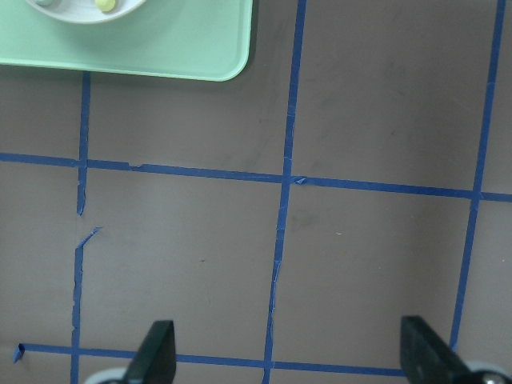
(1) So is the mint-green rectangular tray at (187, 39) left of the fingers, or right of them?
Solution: Confirmed: left.
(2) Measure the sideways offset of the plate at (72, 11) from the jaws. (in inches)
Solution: It comes to 8.8 inches to the left.
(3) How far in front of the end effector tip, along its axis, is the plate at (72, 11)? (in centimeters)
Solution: Still 28.0 centimeters.
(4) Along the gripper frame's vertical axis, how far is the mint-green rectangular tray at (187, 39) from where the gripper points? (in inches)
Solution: You'd move 8.1 inches up.
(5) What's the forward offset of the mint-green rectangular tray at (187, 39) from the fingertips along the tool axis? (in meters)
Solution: 0.286 meters from the fingertips.
